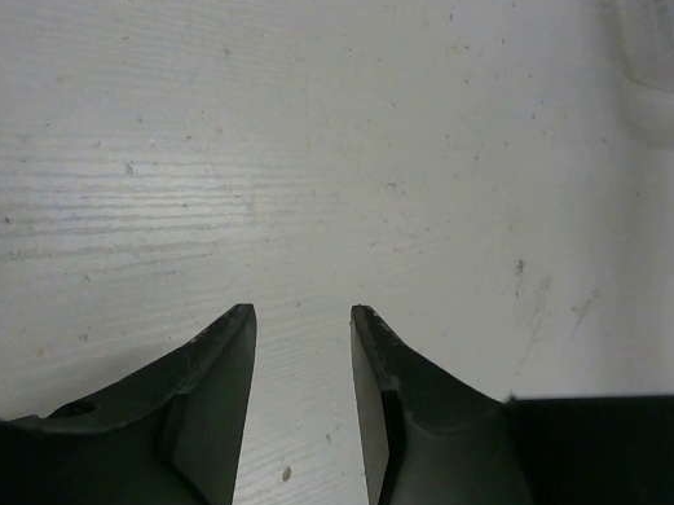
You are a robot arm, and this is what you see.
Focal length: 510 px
Estimate the true distance between the worktop @ (171, 136) and point (423, 197). Measure in mm.

Somewhere around 140 millimeters.

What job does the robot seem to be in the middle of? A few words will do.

Unclear; perhaps moving over a surface

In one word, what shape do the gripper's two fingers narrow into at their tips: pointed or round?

Pointed

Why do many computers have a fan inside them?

The fan moves air over the hot parts to keep them from overheating.

In terms of distance to the camera, which is greater: point (177, 260) or point (60, 319)?

It would be point (177, 260).

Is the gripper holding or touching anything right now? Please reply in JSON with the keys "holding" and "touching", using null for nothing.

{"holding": null, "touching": null}

Estimate the true distance between point (152, 222) and point (388, 412). Measure in mm.

approx 136 millimeters

What distance separates point (135, 225) from the camera, in mm?

Around 179 millimeters.

